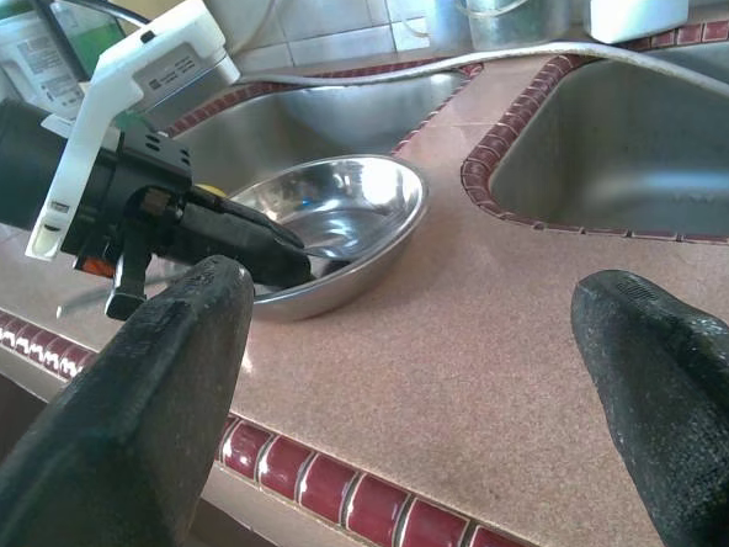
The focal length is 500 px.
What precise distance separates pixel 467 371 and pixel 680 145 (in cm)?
42.6

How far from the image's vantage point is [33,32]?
2.721 ft

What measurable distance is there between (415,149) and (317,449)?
25.8cm

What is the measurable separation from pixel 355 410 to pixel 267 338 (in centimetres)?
6.8

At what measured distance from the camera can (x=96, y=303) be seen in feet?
1.019

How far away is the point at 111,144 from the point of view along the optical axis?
19.3 cm

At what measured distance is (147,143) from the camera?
208 millimetres

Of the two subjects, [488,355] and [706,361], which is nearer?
[706,361]

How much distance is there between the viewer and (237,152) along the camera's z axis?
0.743 meters

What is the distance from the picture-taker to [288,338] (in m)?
0.231

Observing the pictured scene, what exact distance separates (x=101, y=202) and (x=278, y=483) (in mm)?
125

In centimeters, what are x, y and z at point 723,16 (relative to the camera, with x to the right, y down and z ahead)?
(32.3, -23.1, 43.0)

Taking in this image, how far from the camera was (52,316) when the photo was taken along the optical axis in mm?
313

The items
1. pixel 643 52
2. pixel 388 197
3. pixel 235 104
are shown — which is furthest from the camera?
pixel 235 104

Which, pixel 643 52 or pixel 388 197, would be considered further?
pixel 643 52

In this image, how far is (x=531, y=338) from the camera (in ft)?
0.622

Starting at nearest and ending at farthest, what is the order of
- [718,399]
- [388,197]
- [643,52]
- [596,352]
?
[718,399] < [596,352] < [388,197] < [643,52]

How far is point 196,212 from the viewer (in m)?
0.215

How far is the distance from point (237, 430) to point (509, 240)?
152mm

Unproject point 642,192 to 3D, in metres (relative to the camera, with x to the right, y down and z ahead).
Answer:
(0.288, -0.083, 0.502)

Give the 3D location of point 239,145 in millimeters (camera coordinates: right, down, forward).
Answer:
(-188, -192, 743)

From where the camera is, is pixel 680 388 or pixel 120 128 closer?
pixel 680 388

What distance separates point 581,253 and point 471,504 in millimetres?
128
